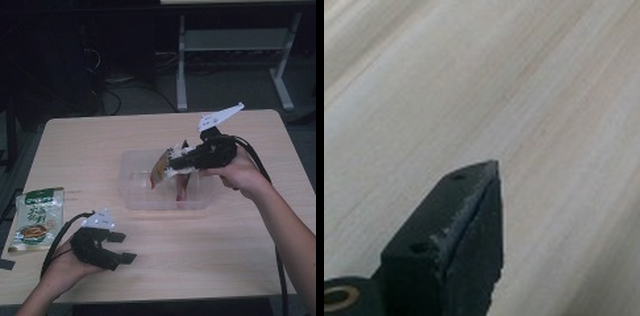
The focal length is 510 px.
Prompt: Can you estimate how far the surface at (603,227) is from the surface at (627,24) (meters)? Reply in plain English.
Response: Looks like 0.074 m.

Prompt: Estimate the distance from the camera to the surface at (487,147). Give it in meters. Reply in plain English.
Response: Maybe 0.152 m.

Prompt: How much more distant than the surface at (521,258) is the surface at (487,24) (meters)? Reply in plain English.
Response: The gap is 0.033 m.

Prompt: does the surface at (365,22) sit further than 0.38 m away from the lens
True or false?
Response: False.

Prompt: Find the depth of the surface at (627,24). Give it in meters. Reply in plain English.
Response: Approximately 0.172 m.

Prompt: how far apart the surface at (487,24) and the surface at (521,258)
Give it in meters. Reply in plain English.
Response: It's about 0.078 m.

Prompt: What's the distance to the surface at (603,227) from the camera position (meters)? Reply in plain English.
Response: 0.141 m, roughly.

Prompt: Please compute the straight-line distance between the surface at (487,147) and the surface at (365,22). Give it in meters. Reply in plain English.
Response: My estimate is 0.056 m.

